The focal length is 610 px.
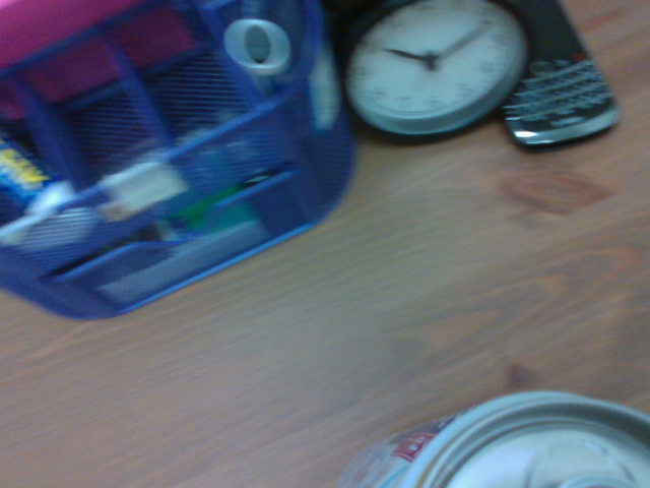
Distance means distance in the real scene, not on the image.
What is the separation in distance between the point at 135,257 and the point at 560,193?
0.211 m

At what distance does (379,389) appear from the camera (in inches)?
11.50

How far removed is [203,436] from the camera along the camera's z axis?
29.4cm

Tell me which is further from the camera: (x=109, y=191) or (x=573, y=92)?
(x=573, y=92)

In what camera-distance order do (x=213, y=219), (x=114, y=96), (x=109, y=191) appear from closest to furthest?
(x=109, y=191)
(x=213, y=219)
(x=114, y=96)

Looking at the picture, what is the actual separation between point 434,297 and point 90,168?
0.666 feet

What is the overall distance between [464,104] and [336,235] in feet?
0.306

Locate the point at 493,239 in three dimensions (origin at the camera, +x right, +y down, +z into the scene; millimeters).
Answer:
(84, 0, 310)

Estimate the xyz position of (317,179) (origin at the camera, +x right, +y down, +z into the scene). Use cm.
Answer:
(-0.4, -2.9, 29.7)

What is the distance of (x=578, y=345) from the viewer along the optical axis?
0.289 m

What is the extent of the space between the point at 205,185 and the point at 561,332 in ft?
0.581

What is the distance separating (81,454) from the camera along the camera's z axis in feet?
0.978

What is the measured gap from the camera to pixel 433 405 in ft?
0.942

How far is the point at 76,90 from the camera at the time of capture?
1.169 feet

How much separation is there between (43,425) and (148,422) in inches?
2.12

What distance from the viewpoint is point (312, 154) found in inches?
11.01

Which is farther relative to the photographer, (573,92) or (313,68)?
(573,92)

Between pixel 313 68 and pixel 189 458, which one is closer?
pixel 313 68

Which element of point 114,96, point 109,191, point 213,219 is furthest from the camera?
point 114,96

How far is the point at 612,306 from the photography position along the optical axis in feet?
0.959

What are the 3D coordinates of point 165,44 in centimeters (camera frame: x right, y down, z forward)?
(-9.1, -11.0, 35.1)

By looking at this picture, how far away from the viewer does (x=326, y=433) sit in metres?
0.288

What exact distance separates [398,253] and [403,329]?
3.9cm
